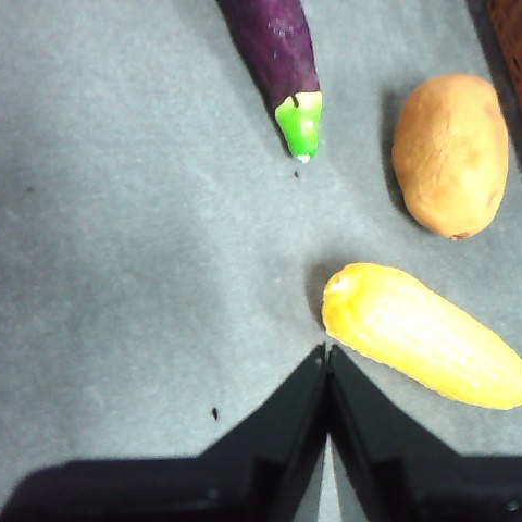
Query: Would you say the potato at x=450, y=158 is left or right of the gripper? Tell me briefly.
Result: Right!
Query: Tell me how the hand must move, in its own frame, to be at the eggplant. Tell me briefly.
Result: You'd move 3cm to the left, 9cm up and 14cm forward.
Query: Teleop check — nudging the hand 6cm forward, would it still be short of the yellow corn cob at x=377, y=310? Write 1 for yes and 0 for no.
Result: 1
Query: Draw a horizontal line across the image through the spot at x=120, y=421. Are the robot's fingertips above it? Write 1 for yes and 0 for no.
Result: 1.
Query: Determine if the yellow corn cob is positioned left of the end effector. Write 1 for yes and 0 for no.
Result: 0
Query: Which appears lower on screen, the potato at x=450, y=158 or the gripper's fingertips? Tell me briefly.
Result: The gripper's fingertips are lower in the photo.
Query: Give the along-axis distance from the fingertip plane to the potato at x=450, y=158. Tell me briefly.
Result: 14cm ahead.
